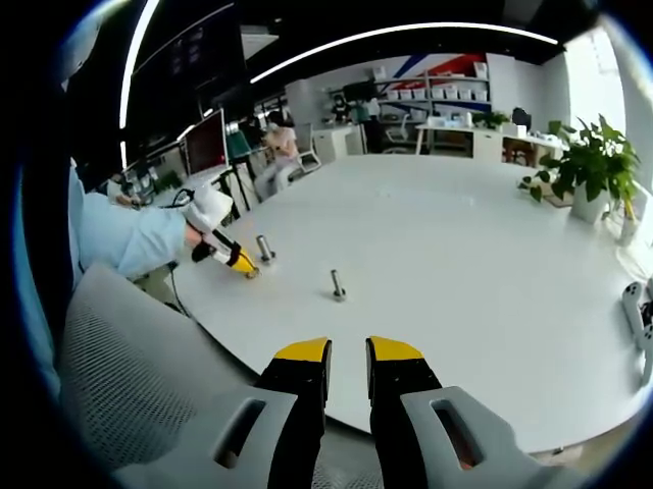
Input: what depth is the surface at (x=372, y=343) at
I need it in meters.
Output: 0.097
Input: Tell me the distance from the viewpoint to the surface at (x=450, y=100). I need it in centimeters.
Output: 368.3
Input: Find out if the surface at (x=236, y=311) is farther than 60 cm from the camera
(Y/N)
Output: N
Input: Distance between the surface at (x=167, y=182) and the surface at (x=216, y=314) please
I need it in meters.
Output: 3.335
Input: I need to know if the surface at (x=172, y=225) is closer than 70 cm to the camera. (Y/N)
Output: Y
